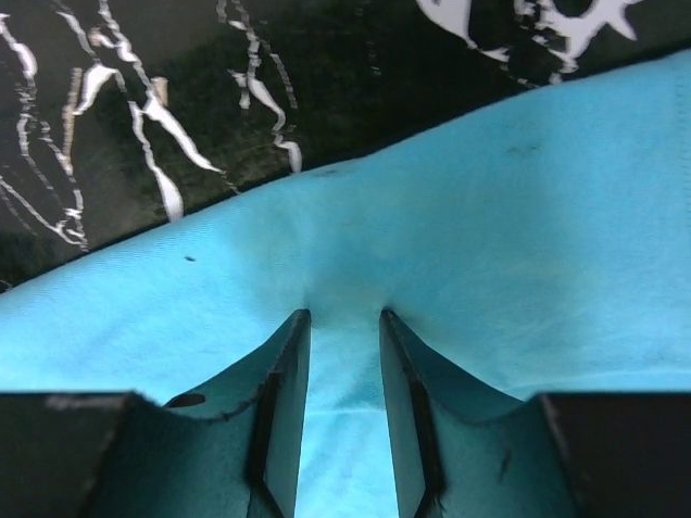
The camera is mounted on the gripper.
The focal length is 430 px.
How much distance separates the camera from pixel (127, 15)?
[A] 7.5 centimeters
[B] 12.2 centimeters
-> B
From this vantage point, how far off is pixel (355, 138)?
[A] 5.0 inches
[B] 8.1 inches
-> A
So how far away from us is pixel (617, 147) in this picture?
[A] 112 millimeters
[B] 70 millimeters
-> A
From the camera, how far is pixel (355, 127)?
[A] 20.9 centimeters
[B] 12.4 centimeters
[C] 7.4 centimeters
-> B
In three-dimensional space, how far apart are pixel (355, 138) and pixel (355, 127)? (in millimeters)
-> 3 millimeters.
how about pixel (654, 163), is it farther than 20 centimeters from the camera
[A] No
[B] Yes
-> A
